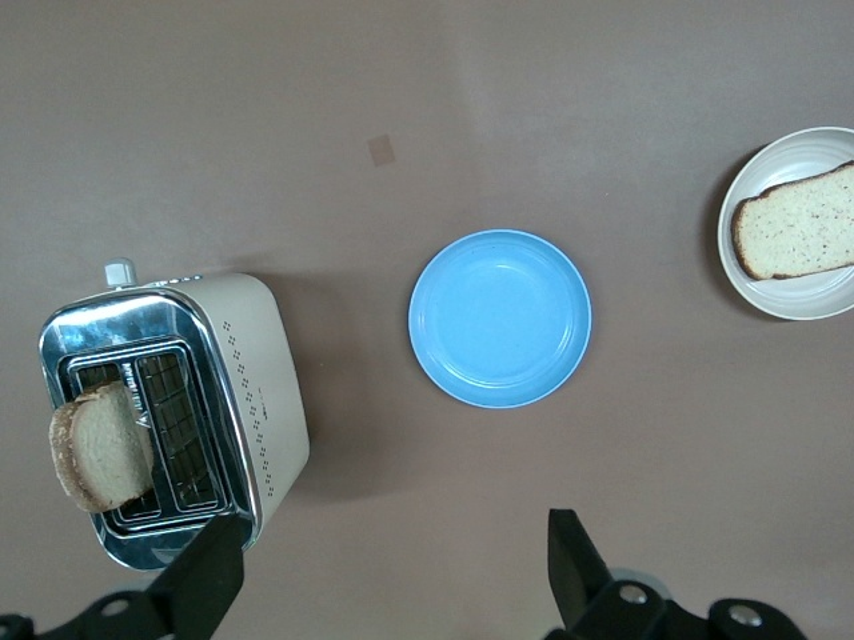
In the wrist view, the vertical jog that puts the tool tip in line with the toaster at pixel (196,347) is 2 cm up.
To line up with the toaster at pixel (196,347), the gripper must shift left.
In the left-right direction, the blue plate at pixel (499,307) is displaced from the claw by 9 cm to the right.
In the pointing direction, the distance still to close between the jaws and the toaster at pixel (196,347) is 26 cm.
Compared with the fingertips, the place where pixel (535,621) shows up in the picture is lower.
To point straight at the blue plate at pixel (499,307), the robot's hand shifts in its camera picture up.
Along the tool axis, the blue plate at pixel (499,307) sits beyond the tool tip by 42 cm.
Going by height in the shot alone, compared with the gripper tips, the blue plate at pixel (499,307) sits higher.
